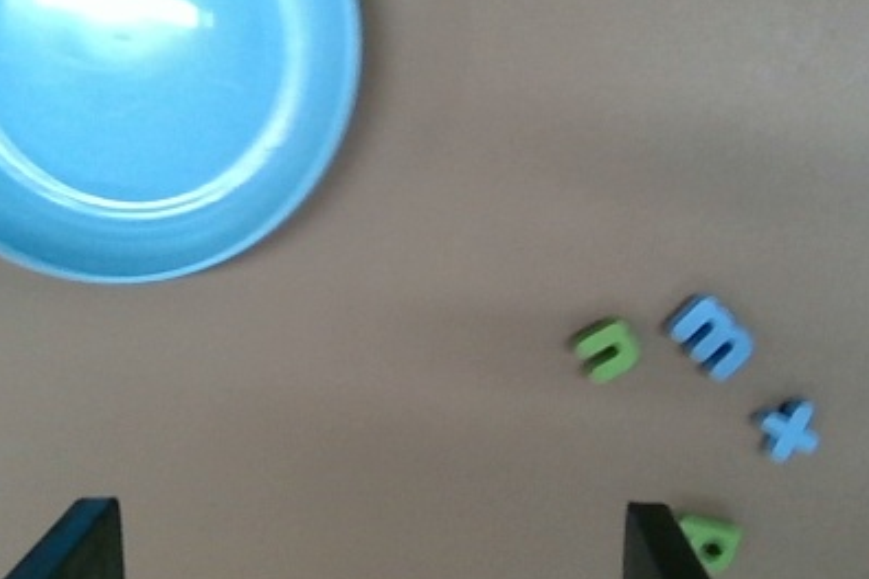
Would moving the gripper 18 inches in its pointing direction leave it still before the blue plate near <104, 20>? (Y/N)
N.

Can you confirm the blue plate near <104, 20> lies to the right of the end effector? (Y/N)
N.

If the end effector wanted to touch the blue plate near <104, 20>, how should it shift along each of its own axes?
Left 4.8 inches, up 5.2 inches and forward 7.8 inches.

